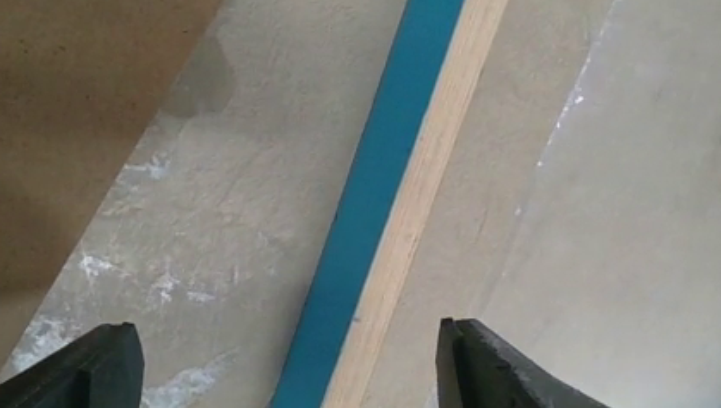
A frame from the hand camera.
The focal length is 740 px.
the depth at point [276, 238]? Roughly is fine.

19 cm

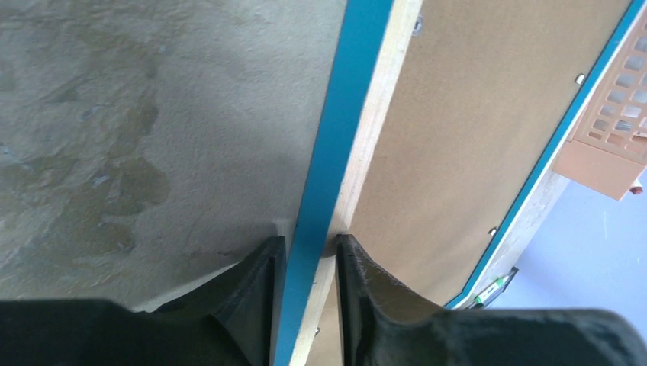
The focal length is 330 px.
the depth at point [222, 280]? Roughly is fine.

9 cm

